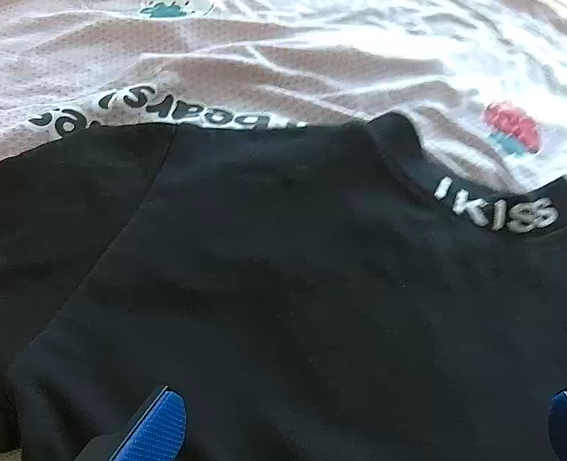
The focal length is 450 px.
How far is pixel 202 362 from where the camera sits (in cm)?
16.1

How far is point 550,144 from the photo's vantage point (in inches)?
12.71

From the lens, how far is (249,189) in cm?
21.1

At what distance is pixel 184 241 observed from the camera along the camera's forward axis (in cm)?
18.8

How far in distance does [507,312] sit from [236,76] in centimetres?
20.9

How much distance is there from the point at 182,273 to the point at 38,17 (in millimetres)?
261

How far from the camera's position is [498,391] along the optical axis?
0.180 metres

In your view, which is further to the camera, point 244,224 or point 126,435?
point 244,224

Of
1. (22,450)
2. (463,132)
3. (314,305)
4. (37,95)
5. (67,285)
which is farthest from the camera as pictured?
(463,132)

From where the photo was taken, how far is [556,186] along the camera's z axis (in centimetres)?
26.0

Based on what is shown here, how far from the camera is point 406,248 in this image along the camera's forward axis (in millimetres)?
215

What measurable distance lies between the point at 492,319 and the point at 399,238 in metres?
0.064

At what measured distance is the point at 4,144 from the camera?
209 millimetres

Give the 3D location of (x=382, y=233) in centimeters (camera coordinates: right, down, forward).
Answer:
(4.8, 0.1, 21.6)

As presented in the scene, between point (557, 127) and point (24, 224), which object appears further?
point (557, 127)

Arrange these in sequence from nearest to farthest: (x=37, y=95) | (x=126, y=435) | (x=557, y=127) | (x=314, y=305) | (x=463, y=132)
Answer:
(x=126, y=435) → (x=314, y=305) → (x=37, y=95) → (x=463, y=132) → (x=557, y=127)

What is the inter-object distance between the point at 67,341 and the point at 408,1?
423 mm

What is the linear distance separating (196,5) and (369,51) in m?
0.141

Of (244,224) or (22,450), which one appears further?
(244,224)

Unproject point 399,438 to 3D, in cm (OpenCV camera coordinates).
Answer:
(4.5, 8.4, 16.1)

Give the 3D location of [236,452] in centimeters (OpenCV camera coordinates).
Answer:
(-1.9, 7.7, 14.3)

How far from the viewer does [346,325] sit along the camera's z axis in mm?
186

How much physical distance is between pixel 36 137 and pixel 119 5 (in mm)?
151
